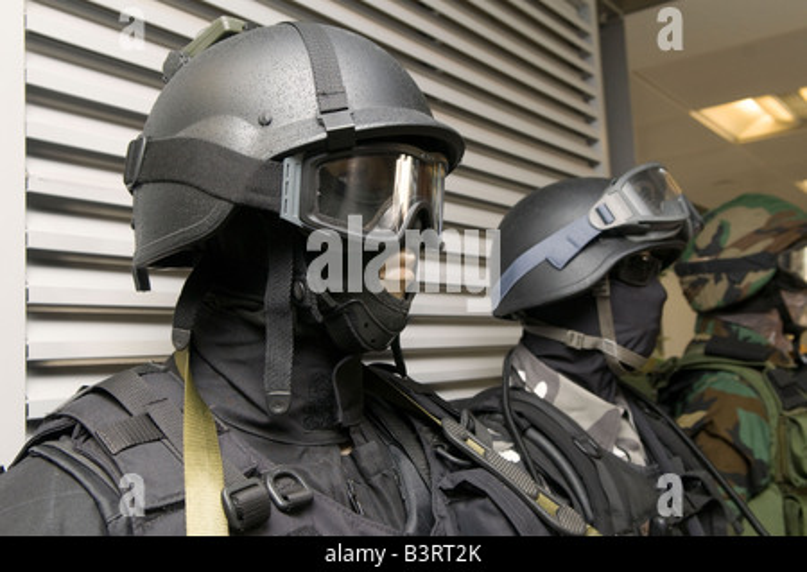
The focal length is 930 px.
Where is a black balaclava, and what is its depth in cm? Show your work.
Position in the image: (246, 346)
Opposite edges: (216, 237), (314, 443)
Span in pixels = √((314 − 216)² + (443 − 237)²) = 228 px
Real span ≈ 19.3 cm
Depth = focal length × real span / span in pixels = 930 × 19.3 / 228 = 78.7 cm
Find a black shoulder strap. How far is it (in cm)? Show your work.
Position in the image: (477, 449)
Opposite edges: (370, 366), (598, 535)
Span in pixels = √((598 − 370)² + (535 − 366)²) = 284 px
Real span ≈ 25.9 cm
Depth = focal length × real span / span in pixels = 930 × 25.9 / 284 = 84.8 cm
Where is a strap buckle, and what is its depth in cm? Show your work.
Position in the image: (246, 504)
Opposite edges: (242, 531), (248, 479)
Span in pixels = √((248 − 242)² + (531 − 479)²) = 52 px
Real span ≈ 3.7 cm
Depth = focal length × real span / span in pixels = 930 × 3.7 / 52 = 66.2 cm
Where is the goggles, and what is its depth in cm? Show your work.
Position in the image: (614, 216)
Opposite edges: (494, 287), (680, 192)
Span in pixels = √((680 − 494)² + (287 − 192)²) = 209 px
Real span ≈ 25.2 cm
Depth = focal length × real span / span in pixels = 930 × 25.2 / 209 = 112.1 cm
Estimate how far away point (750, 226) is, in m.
1.518
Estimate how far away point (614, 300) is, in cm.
112.3
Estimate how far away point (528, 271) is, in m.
1.129
